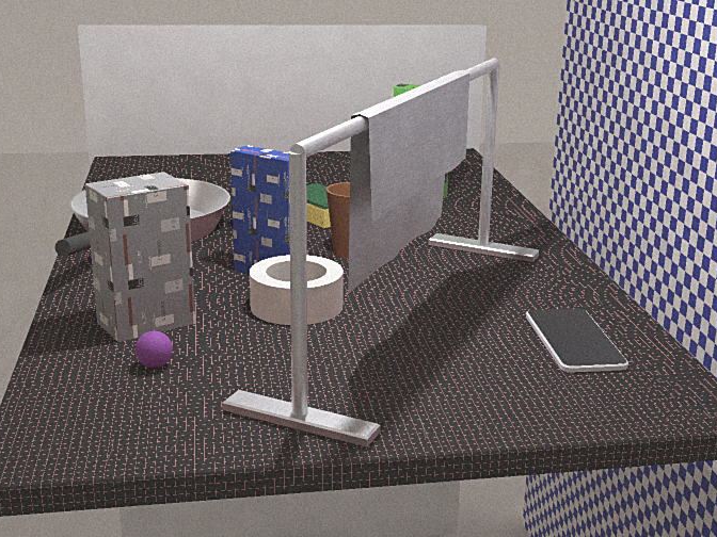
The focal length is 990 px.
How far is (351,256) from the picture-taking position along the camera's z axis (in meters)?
1.05

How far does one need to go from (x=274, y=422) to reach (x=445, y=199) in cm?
80.2

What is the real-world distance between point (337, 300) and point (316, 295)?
40mm

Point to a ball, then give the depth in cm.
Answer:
(154, 348), 106.5 cm

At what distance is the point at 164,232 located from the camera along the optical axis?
3.727 feet

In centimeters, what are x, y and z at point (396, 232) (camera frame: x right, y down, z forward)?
(4.4, -4.2, 115.8)

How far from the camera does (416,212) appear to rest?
3.999 ft

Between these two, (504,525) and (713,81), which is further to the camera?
(504,525)

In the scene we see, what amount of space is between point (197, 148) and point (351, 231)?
981 mm

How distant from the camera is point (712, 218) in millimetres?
1435

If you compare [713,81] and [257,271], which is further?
[713,81]

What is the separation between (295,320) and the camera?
93.2 cm

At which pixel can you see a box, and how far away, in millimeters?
(141, 254), 1127 millimeters

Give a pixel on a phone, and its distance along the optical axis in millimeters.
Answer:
[575,340], 1147 millimeters

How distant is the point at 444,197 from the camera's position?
66.88 inches

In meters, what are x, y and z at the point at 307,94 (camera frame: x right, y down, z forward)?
(-0.099, -0.342, 1.944)

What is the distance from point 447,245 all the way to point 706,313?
40.0 centimetres

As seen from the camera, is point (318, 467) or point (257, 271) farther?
point (257, 271)

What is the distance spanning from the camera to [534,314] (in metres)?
1.22

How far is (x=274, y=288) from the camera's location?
1185 millimetres
